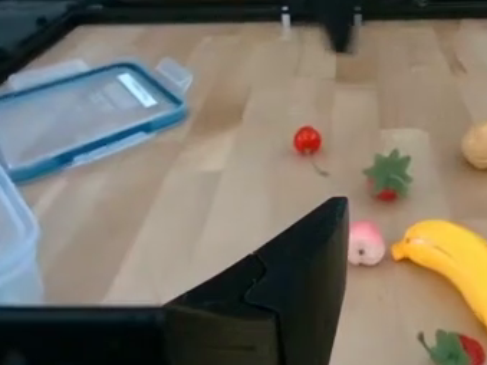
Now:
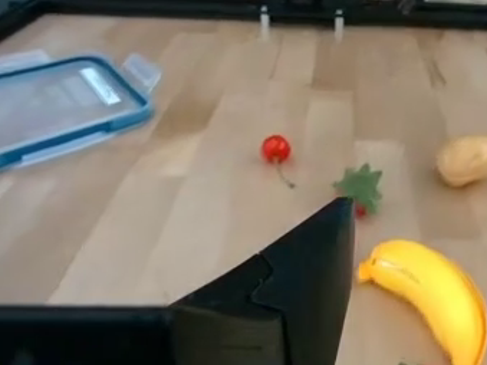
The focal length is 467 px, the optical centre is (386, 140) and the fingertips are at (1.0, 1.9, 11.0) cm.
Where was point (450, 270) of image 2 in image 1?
[481, 246]
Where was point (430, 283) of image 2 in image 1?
[462, 259]
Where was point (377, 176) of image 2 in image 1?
[406, 161]
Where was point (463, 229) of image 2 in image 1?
out of view
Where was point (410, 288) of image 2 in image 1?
[444, 263]
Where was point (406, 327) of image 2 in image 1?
[443, 297]
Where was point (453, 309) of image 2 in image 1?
[485, 282]
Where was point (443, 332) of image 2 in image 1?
[477, 303]
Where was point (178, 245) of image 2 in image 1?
[222, 233]
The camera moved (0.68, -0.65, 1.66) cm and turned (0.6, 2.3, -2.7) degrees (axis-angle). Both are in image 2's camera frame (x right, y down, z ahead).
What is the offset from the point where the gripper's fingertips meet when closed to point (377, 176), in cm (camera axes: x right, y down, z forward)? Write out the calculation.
Same point in image 1: (406, 161)
Lens distortion: small
Corrected for the turn = (406, 161) rotated by (-0.6, -2.3, 2.7) degrees = (386, 166)
Disparity in y = 166 - 176 = -10 px
Pixels from centre = 166 - 140 = 26 px
Depth = (focal length * move down - pixels from centre * move ahead) / disparity = (467 * (-0.65) - 26 * 1.66) / (-10) = (-303.55 - 43.16) / (-10) = -346.71 / (-10) = 34.7 cm
Right of the camera = (x - centre x) * depth / focal length = (377 - 386) * 34.7 / 467 = -0.7 cm
Down from the camera = (y - centre y) * depth / focal length = (176 - 140) * 34.7 / 467 = 2.7 cm
From the fingertips = (right, down, depth) - fingertips = (-0.7, 2.7, 34.7) - (1.0, 1.9, 11.0) = (-1.7, 0.8, 23.7) cm
If I closed now, would that point be between the fingertips? no
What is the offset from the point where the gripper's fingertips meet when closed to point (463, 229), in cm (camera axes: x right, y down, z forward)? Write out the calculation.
Same point in image 1: out of view, so can't triangulate
Depth by eye: about 35.6 cm
Right of the camera = (x - centre x) * depth / focal length = (463 - 386) * 35.6 / 467 = 5.9 cm
Down from the camera = (y - centre y) * depth / focal length = (229 - 140) * 35.6 / 467 = 6.8 cm
From the fingertips = (right, down, depth) - fingertips = (5.9, 6.8, 35.6) - (1.0, 1.9, 11.0) = (4.9, 4.9, 24.6) cm
If I closed now, would that point be between the fingertips? no
